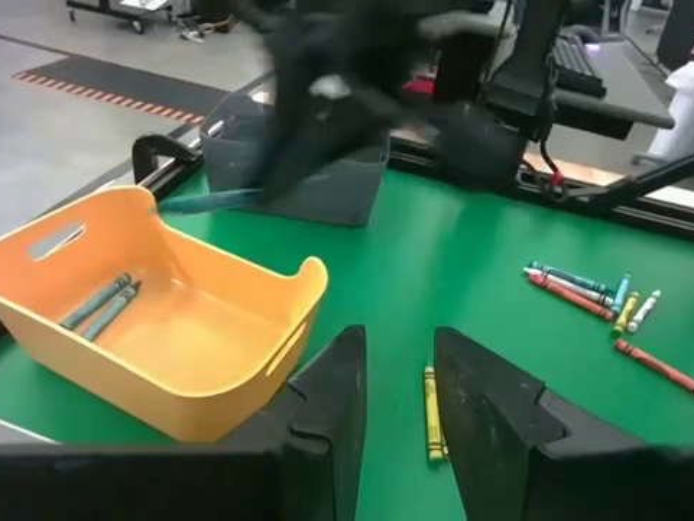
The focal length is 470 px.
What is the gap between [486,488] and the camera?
7.1 cm

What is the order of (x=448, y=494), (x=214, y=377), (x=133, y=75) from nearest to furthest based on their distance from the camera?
(x=448, y=494), (x=214, y=377), (x=133, y=75)

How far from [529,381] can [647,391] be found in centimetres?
39.3

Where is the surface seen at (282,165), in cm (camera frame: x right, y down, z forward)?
(-3.4, -5.0, 24.8)

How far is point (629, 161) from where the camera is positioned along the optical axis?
2803mm

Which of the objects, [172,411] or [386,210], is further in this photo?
[386,210]

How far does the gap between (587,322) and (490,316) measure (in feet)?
0.33

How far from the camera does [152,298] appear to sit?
390 mm

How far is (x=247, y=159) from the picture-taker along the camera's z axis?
465 mm

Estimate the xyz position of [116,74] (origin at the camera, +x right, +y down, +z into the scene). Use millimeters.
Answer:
(-1483, -1196, 3041)

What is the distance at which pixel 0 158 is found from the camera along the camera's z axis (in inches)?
83.26

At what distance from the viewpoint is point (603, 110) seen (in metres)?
0.83

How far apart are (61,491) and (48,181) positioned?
237.1 cm

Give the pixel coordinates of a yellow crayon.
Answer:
(433, 413)

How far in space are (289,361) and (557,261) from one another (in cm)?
34.6

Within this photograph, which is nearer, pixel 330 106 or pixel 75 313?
pixel 330 106

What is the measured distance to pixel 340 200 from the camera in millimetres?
493

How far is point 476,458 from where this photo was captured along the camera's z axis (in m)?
0.07
